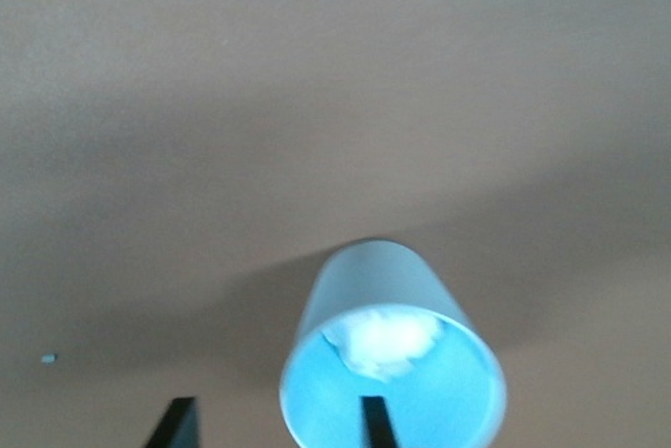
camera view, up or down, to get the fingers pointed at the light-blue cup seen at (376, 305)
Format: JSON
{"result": "up"}
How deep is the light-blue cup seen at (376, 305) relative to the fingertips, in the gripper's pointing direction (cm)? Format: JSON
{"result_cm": 1.6}
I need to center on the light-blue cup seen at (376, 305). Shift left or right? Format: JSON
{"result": "right"}
